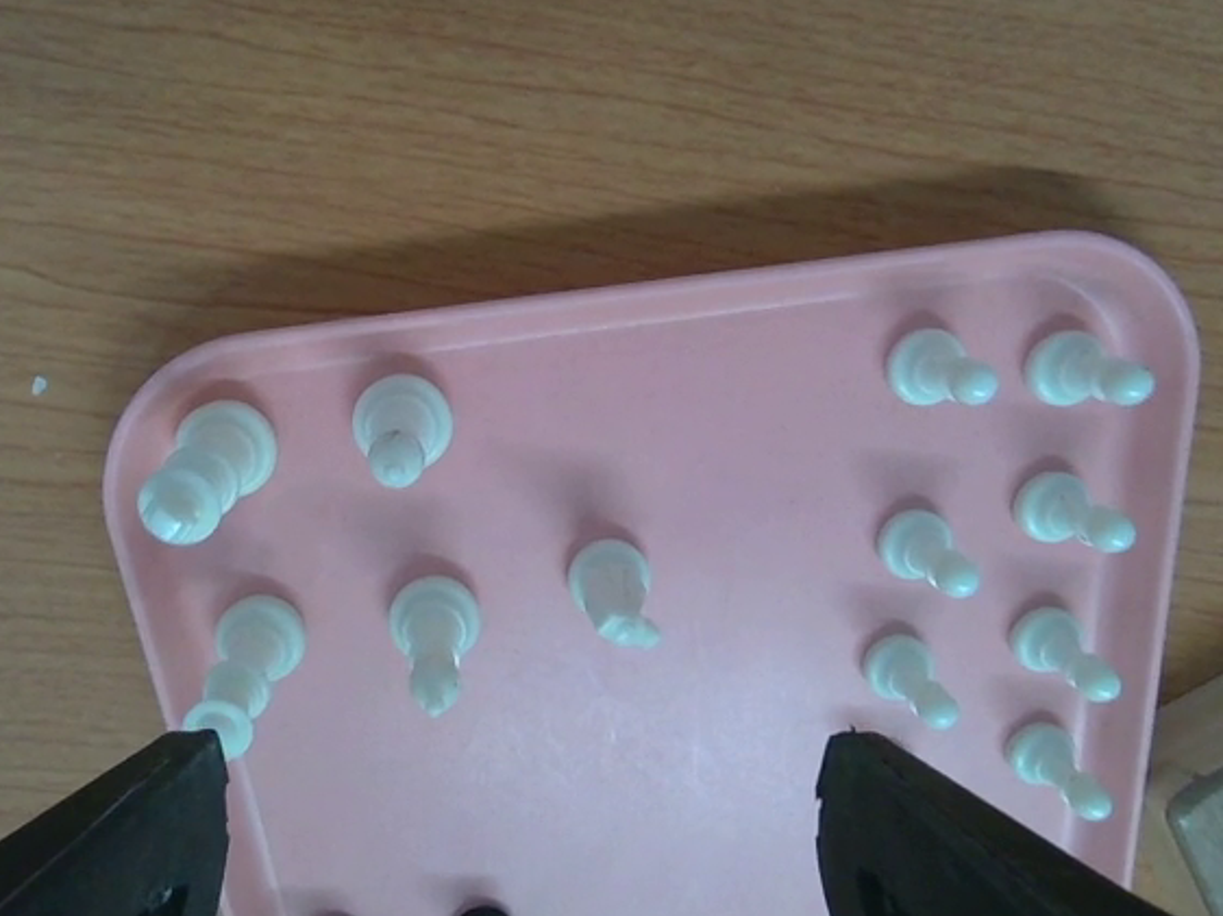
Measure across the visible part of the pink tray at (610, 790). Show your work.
True size ~ 21.9 cm
Opposite edges: (163, 710), (1168, 586)
Size in the image = sqrt((1168 - 163)**2 + (710 - 586)**2) = 1013 px
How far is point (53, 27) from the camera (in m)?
0.15
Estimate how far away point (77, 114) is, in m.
0.15
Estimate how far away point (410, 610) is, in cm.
18.1
